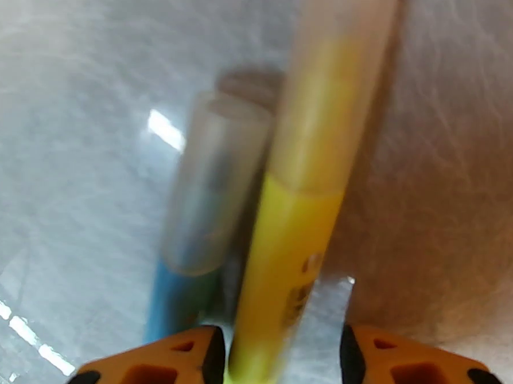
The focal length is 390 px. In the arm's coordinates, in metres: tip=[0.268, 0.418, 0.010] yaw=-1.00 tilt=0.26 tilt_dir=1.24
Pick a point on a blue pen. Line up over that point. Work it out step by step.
Blue pen: at (229, 128)
Spot straight below the gripper: (281, 330)
Offset right in the image ≈ -0.010 m
Offset up in the image ≈ 0.054 m
Image right, in the arm's axes = (cos(yaw), sin(yaw)) = (cos(-1.00), sin(-1.00)) = (0.540, -0.841)
Image up, in the arm's axes = (-sin(yaw), cos(yaw)) = (0.841, 0.540)
Move = offset right × image right + offset up × image up = -0.010 × (0.540, -0.841) + 0.054 × (0.841, 0.540) = (0.040, 0.038) m
Goal = tip + move = (0.268, 0.418) + (0.040, 0.038) = (0.308, 0.456) m
Distance to move = √(0.040² + 0.038²) = 0.055 m
Lined up to begin with (within 0.02 m)? 0.055 ≥ 0.02, so no
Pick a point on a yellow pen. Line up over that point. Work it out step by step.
Yellow pen: at (346, 22)
Spot straight below the gripper: (281, 330)
Offset right in the image ≈ 0.012 m
Offset up in the image ≈ 0.074 m
Image right, in the arm's axes = (cos(yaw), sin(yaw)) = (cos(-1.00), sin(-1.00)) = (0.540, -0.841)
Image up, in the arm's axes = (-sin(yaw), cos(yaw)) = (0.841, 0.540)
Move = offset right × image right + offset up × image up = 0.012 × (0.540, -0.841) + 0.074 × (0.841, 0.540) = (0.069, 0.030) m
Goal = tip + move = (0.268, 0.418) + (0.069, 0.030) = (0.337, 0.448) m
Distance to move = √(0.069² + 0.030²) = 0.075 m
Lined up to begin with (within 0.02 m)? 0.075 ≥ 0.02, so no
